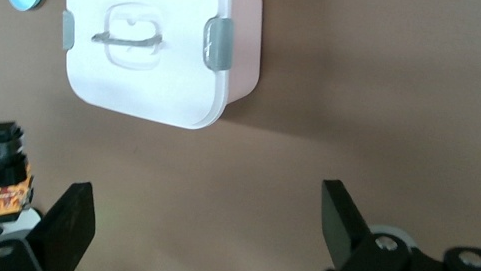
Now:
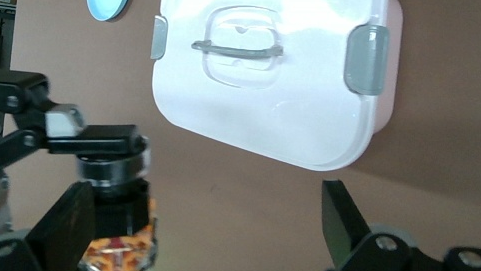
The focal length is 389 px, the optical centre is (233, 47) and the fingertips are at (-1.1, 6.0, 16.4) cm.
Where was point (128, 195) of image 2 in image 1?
[11, 163]
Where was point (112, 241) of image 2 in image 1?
[2, 189]
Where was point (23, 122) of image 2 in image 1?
out of view
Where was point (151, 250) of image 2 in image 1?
[28, 193]
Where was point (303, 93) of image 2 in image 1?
[178, 71]
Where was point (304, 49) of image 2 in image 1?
[176, 37]
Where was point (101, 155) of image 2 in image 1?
out of view
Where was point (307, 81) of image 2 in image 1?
[180, 62]
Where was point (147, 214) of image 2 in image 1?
[25, 173]
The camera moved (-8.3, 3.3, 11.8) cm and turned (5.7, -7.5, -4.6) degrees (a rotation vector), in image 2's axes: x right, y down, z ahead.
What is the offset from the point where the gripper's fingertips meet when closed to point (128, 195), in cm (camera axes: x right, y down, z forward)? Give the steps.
Match in image 1: (11, 163)
Lens distortion: small
With the camera's turn undone = (11, 163) rotated by (-5.7, 7.5, 4.6) degrees = (59, 182)
Shift in x = 59 - 128 = -69 px
Pixels from centre = 59 - 233 = -174 px
Depth = (focal length * move right - pixels from centre * move ahead) / shift = (389 * (-8.3) - (-174) * 11.8) / (-69) = (-3228.7 - (-2053.2)) / (-69) = -1175.5 / (-69) = 17.0 cm
Right of the camera = (x - centre x) * depth / focal length = (128 - 233) * 17.0 / 389 = -4.6 cm
Down from the camera = (y - centre y) * depth / focal length = (195 - 47) * 17.0 / 389 = 6.5 cm
From the fingertips = (right, down, depth) - fingertips = (-4.6, 6.5, 17.0) - (-1.1, 6.0, 16.4) = (-3.5, 0.5, 0.6) cm
Between the fingers? maybe
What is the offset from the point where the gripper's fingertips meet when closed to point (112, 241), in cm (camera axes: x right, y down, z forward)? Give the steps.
Match in image 1: (2, 189)
Lens distortion: too large to triangulate
Estimated depth: about 17.2 cm
Right of the camera = (x - centre x) * depth / focal length = (112 - 233) * 17.2 / 389 = -5.4 cm
Down from the camera = (y - centre y) * depth / focal length = (241 - 47) * 17.2 / 389 = 8.6 cm
From the fingertips = (right, down, depth) - fingertips = (-5.4, 8.6, 17.2) - (-1.1, 6.0, 16.4) = (-4.3, 2.6, 0.8) cm
Between the fingers? no
